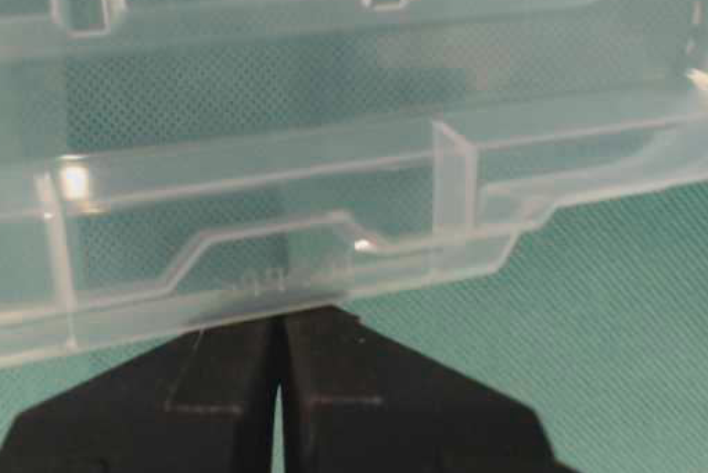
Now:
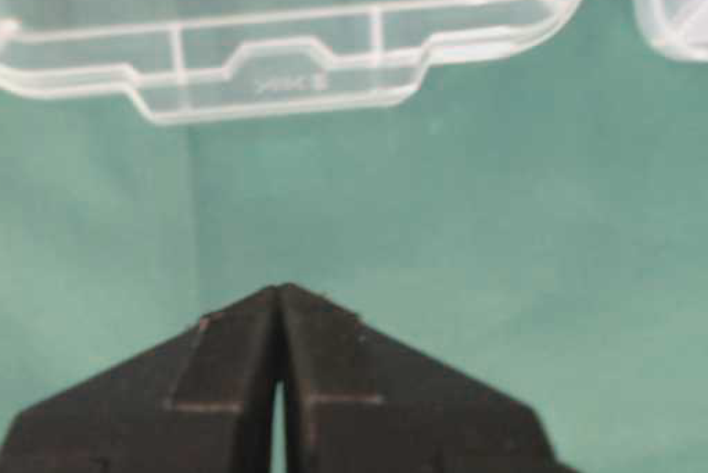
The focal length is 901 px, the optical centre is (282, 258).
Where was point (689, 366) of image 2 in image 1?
out of view
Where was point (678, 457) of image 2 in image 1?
out of view
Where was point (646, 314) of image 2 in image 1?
out of view
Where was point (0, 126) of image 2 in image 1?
out of view
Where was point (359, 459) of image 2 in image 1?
on the gripper
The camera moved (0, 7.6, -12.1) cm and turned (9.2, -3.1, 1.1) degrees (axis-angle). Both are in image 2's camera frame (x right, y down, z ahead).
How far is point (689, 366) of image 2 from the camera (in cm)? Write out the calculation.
Match in image 1: out of view, so can't triangulate
Estimated depth ≈ 31.5 cm
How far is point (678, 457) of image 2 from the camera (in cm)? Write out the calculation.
Match in image 1: out of view, so can't triangulate
Estimated depth ≈ 32.0 cm
